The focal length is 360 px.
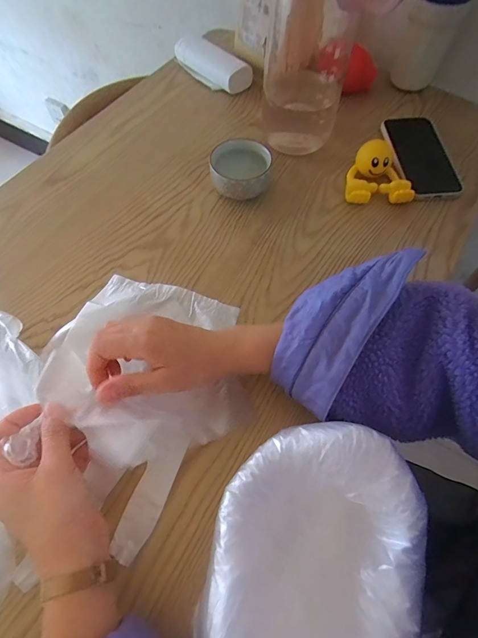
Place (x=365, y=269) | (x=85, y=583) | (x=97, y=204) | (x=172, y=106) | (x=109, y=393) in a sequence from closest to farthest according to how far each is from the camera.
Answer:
(x=85, y=583), (x=109, y=393), (x=365, y=269), (x=97, y=204), (x=172, y=106)

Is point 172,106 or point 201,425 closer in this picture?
point 201,425

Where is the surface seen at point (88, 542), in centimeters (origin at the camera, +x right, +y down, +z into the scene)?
(-10.4, 15.3, 24.8)

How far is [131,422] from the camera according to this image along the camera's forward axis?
0.28 metres

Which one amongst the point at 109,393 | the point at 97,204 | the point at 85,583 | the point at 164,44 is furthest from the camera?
the point at 164,44

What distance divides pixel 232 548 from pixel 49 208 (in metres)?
0.47

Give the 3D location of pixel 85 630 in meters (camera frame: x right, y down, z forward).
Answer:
(-0.097, 0.196, 0.227)

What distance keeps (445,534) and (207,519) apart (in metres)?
0.28

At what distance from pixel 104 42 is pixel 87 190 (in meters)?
0.71

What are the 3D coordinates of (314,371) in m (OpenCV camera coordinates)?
(0.063, 0.044, 0.302)

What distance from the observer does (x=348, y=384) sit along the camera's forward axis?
312 mm

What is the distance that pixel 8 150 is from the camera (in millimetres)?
1595

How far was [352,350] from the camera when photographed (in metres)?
0.29

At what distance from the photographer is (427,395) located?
0.30 m

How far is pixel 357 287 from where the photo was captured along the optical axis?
1.011ft

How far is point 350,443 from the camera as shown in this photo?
24.9 cm

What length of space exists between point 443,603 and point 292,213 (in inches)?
18.31

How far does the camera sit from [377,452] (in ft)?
0.81

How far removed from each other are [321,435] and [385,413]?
0.290 ft

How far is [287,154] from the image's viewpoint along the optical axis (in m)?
0.54

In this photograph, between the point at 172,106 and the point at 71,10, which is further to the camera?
the point at 71,10

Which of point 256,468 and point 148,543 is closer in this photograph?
point 256,468

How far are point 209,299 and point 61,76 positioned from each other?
1141mm
